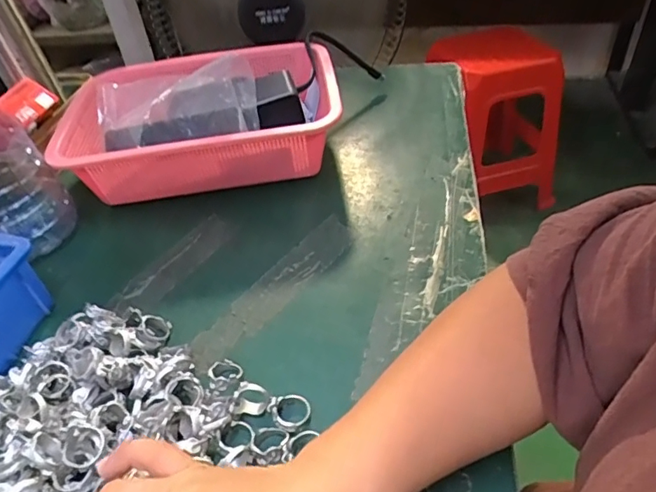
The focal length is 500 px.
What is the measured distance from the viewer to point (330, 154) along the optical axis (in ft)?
1.93

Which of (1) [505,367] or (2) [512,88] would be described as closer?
(1) [505,367]

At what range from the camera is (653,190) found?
0.999 ft

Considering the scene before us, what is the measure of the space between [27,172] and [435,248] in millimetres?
396

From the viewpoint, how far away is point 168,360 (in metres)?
0.37

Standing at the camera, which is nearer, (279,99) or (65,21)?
(279,99)

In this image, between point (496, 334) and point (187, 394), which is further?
point (187, 394)

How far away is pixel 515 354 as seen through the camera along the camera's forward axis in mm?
290

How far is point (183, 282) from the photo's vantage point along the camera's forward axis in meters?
0.45

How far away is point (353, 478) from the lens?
0.793 feet

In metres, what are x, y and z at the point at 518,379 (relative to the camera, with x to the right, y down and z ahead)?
(0.109, 0.076, 0.284)

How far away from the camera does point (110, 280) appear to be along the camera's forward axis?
49.1cm

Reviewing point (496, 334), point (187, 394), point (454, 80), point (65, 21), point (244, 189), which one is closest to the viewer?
point (496, 334)

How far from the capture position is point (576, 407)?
0.28 meters

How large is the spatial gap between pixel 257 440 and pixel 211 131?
0.997 feet

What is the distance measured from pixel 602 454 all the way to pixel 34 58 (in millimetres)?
689

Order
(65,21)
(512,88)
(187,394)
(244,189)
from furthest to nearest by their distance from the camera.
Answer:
(65,21)
(512,88)
(244,189)
(187,394)

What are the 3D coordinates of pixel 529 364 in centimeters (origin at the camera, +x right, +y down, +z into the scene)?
(11.6, 6.8, 28.7)

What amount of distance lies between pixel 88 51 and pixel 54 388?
168.2 cm

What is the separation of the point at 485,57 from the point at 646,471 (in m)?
1.27

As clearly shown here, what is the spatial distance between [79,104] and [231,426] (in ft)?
1.34

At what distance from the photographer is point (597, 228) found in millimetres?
292

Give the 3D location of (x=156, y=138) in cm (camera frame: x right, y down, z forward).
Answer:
(-17.6, -11.1, 51.1)
